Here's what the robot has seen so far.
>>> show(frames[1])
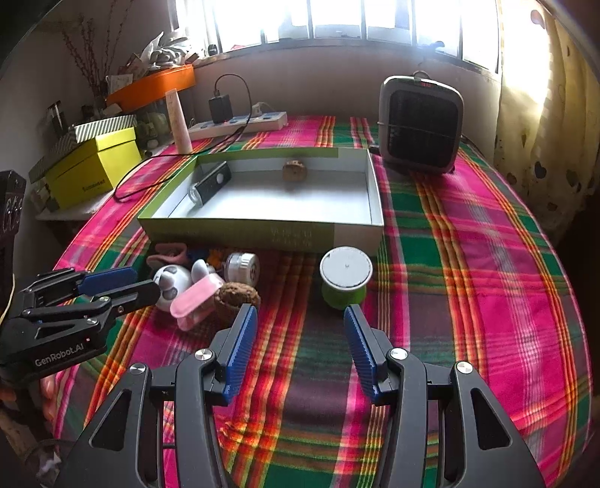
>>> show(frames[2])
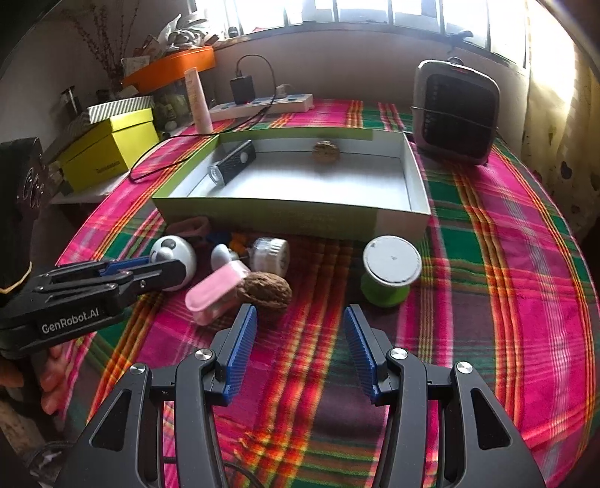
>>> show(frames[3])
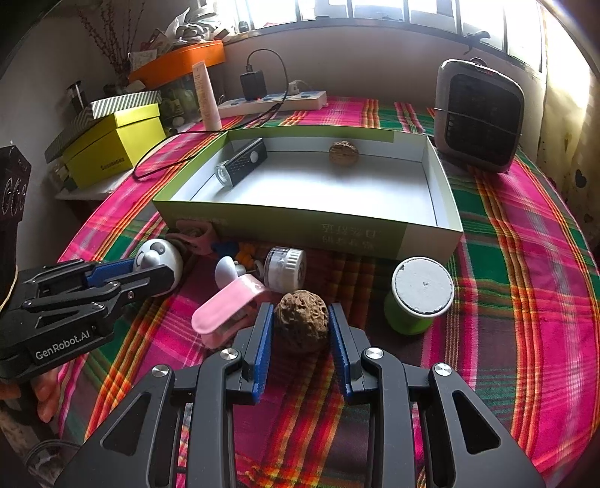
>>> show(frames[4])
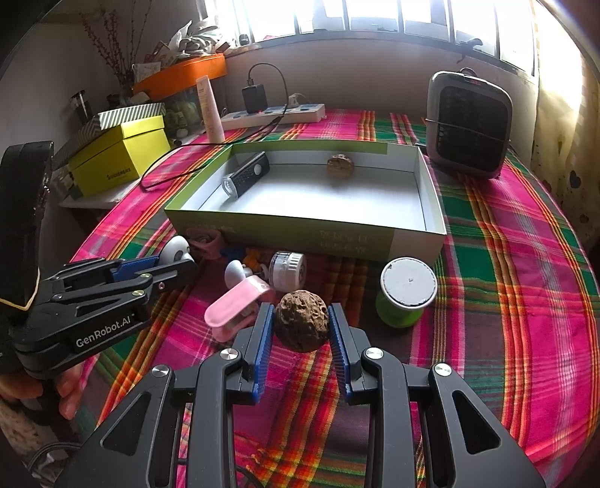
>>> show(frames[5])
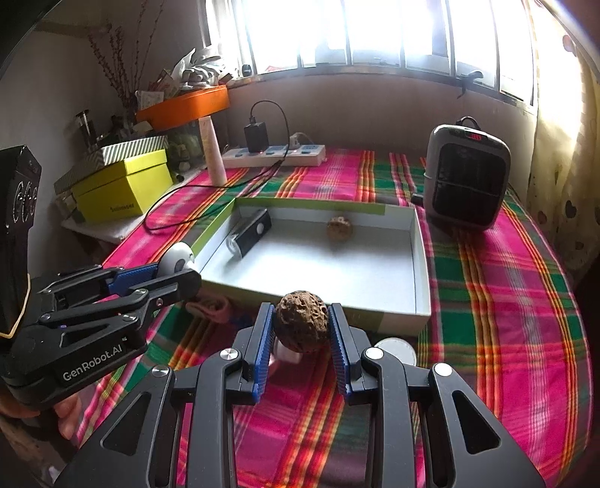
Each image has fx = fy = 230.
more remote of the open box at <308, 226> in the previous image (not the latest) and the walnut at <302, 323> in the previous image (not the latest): The open box
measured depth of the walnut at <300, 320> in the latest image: 0.101 meters
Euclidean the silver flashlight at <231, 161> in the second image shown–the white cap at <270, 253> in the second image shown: 0.152 meters
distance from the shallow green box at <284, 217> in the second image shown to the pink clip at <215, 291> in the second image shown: 0.072 meters
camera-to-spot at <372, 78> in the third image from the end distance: 0.429 meters
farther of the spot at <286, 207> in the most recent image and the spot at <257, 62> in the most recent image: The spot at <257, 62> in the most recent image
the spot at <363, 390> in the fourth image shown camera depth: 0.064 meters
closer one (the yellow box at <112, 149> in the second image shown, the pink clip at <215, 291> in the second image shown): The pink clip
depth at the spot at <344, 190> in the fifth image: 0.358 meters
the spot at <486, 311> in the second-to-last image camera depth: 0.121 meters
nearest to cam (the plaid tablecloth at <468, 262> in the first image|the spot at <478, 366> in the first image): The spot at <478, 366> in the first image
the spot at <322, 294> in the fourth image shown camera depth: 0.154 meters
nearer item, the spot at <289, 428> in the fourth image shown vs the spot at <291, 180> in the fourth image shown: The spot at <289, 428> in the fourth image shown
